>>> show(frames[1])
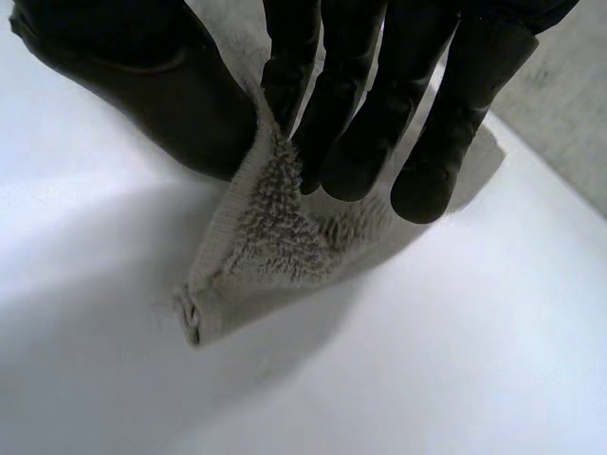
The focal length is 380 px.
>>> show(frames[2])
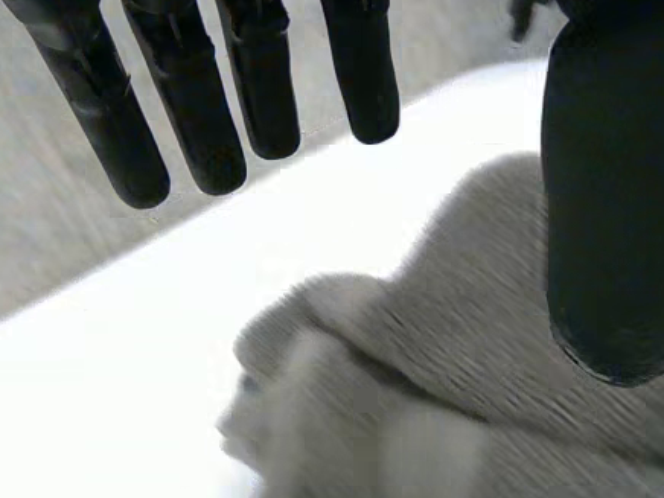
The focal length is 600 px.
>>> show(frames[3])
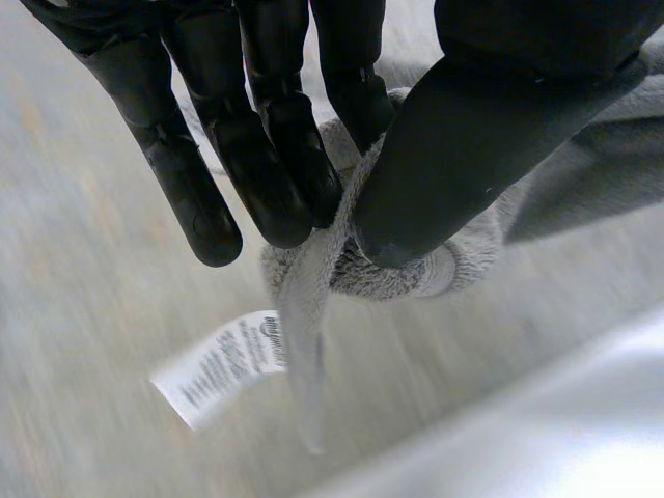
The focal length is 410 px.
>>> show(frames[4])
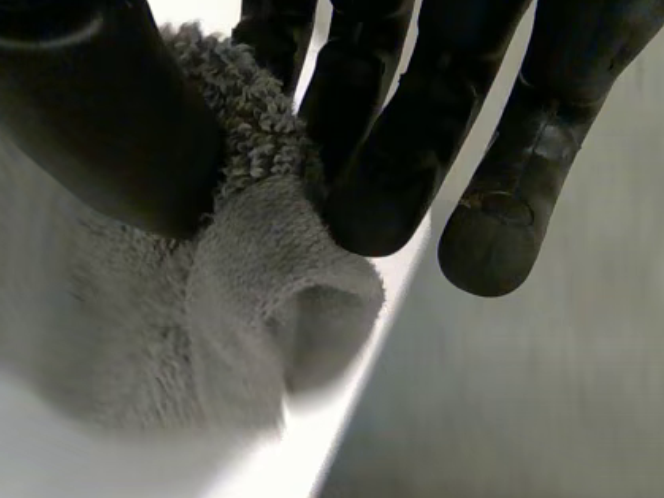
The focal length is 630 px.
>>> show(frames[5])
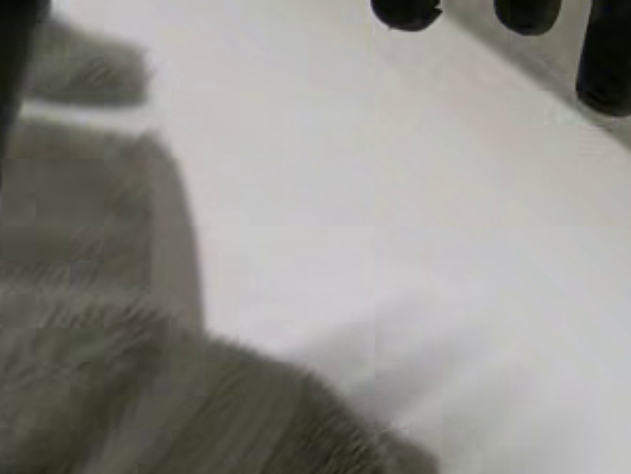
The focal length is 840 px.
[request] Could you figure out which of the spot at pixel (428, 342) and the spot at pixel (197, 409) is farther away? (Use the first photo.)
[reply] the spot at pixel (428, 342)
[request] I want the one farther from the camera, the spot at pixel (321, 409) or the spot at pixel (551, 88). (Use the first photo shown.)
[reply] the spot at pixel (551, 88)
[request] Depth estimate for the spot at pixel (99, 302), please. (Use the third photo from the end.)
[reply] 19.9 in
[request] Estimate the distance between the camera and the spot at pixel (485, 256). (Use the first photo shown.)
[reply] 9.5 in
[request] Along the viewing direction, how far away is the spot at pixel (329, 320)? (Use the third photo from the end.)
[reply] 22.3 in
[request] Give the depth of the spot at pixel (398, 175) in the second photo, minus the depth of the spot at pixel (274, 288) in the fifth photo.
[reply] 11.5 in
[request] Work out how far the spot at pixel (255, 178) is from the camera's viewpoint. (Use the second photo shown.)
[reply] 31.1 in
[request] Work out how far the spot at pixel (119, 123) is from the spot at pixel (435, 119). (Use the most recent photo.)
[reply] 8.5 in
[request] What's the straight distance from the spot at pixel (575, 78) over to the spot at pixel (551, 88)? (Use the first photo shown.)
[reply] 1.1 in
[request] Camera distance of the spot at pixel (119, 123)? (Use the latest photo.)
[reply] 14.0 in
